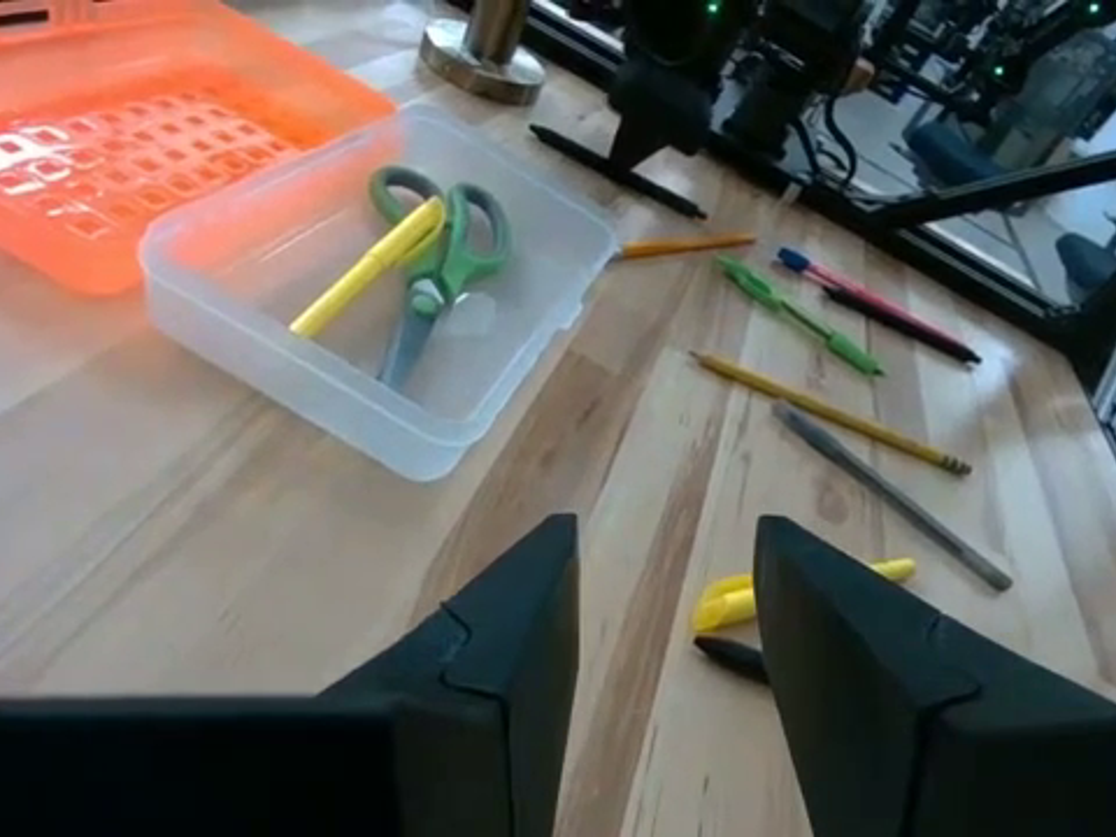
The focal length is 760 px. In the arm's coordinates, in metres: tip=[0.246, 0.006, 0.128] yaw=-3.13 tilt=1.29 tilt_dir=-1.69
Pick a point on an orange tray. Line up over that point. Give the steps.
Orange tray: pixel (63, 115)
Going straight down, the gripper lands: below the image
Offset right in the image ≈ -0.228 m
Offset up in the image ≈ 0.274 m
Image right, in the arm's axes = (cos(yaw), sin(yaw)) = (cos(-3.13), sin(-3.13)) = (-1.000, -0.012)
Image up, in the arm's axes = (-sin(yaw), cos(yaw)) = (0.012, -1.000)
Move = offset right × image right + offset up × image up = -0.228 × (-1.000, -0.012) + 0.274 × (0.012, -1.000) = (0.231, -0.271) m
Goal = tip + move = (0.246, 0.006) + (0.231, -0.271) = (0.477, -0.265) m
Distance to move = √(0.231² + (-0.271)²) = 0.356 m
Lined up already (within 0.02 m)? 0.356 ≥ 0.02, so no
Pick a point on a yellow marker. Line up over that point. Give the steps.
Yellow marker: pixel (401, 245)
Going straight down, the gripper lands: below the image
Offset right in the image ≈ -0.071 m
Offset up in the image ≈ 0.243 m
Image right, in the arm's axes = (cos(yaw), sin(yaw)) = (cos(-3.13), sin(-3.13)) = (-1.000, -0.012)
Image up, in the arm's axes = (-sin(yaw), cos(yaw)) = (0.012, -1.000)
Move = offset right × image right + offset up × image up = -0.071 × (-1.000, -0.012) + 0.243 × (0.012, -1.000) = (0.074, -0.242) m
Goal = tip + move = (0.246, 0.006) + (0.074, -0.242) = (0.320, -0.236) m
Distance to move = √(0.074² + (-0.242)²) = 0.253 m
Lined up already (within 0.02 m)? 0.253 ≥ 0.02, so no
